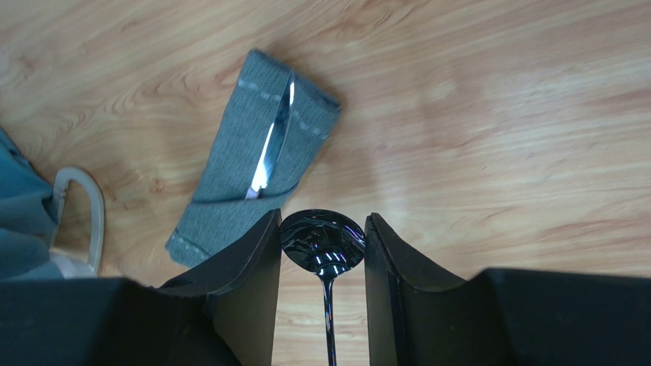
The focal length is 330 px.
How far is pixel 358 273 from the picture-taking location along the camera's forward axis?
1.120 ft

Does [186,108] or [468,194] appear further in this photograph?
[186,108]

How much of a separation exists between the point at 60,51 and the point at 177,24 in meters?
0.177

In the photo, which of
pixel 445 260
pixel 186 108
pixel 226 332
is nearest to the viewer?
pixel 226 332

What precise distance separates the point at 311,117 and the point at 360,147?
0.174 feet

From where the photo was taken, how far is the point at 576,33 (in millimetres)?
216

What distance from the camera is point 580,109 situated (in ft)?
0.750

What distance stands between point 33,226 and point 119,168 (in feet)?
0.472

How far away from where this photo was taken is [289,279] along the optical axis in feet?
1.237

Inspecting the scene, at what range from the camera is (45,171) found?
467mm

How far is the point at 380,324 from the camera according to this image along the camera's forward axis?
8.8 cm

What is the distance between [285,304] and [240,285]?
345mm

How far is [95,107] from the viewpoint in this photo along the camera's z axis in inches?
15.36

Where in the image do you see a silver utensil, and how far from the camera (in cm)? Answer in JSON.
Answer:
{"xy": [271, 145], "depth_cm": 30.3}

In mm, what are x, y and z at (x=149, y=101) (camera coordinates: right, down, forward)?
(-189, -89, 358)

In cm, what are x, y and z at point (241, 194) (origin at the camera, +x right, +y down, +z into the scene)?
(-8.3, 1.4, 34.0)

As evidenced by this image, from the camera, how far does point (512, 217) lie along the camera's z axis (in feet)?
0.884

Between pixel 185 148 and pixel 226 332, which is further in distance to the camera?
pixel 185 148
